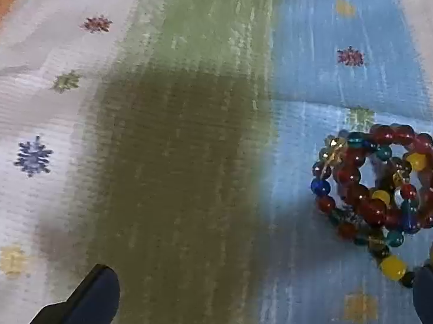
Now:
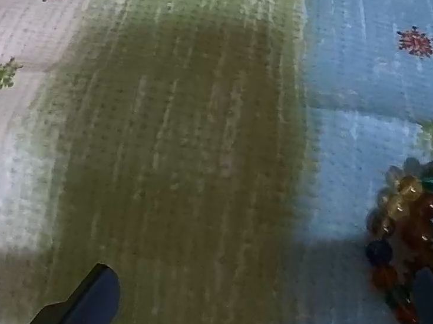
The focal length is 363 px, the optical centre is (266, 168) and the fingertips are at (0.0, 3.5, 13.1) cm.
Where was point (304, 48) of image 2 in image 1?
[271, 65]
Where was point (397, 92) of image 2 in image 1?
[335, 90]
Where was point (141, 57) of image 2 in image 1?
[165, 71]
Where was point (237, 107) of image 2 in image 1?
[228, 100]
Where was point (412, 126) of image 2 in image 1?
[343, 110]
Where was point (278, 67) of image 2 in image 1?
[254, 77]
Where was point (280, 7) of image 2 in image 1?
[255, 39]
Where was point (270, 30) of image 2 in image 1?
[248, 54]
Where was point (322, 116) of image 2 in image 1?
[281, 105]
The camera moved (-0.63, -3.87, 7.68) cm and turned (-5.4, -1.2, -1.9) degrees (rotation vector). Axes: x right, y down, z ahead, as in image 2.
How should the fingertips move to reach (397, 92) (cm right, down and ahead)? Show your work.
Match in image 1: (335, 90)
Lens distortion: too large to triangulate
Depth ≈ 15.3 cm
Right of the camera ≈ 5.9 cm
Down from the camera ≈ -3.4 cm
Offset = (right, down, depth) - fingertips = (5.9, -3.4, 15.3) - (0.0, 3.5, 13.1) = (5.9, -6.9, 2.2) cm
Between the fingers? no
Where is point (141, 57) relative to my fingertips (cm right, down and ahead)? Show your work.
Match in image 1: (165, 71)
Lens distortion: large, but it mostly cancels out here
Corrected for the turn = (165, 71) rotated by (5.4, 1.2, 1.9) degrees = (174, 31)
Disparity in x = 174 - 141 = 33 px
Pixels from centre = 174 - 266 = -92 px
Depth = (focal length · move right - pixels from centre · move ahead) / disparity = (363 · (-0.63) - (-92) · 7.68) / 33 = (-228.69 - (-706.56)) / 33 = 477.87 / 33 = 14.5 cm
Right of the camera ≈ -5.4 cm
Down from the camera ≈ -4.8 cm
Offset = (right, down, depth) - fingertips = (-5.4, -4.8, 14.5) - (0.0, 3.5, 13.1) = (-5.4, -8.3, 1.4) cm
Between the fingers? no
